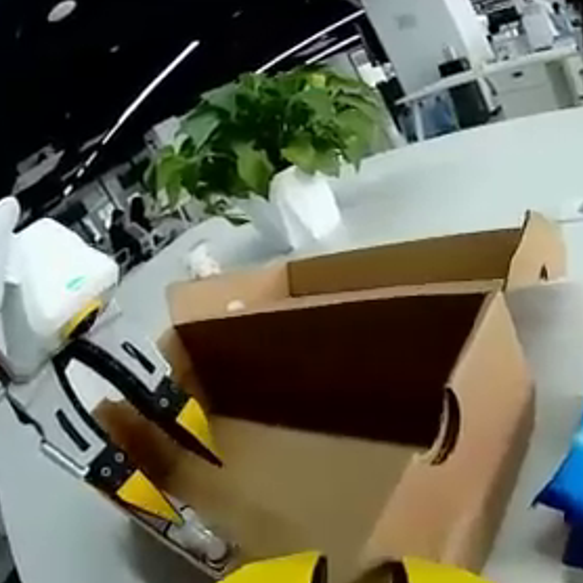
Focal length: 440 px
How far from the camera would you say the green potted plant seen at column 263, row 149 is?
58.1 cm.
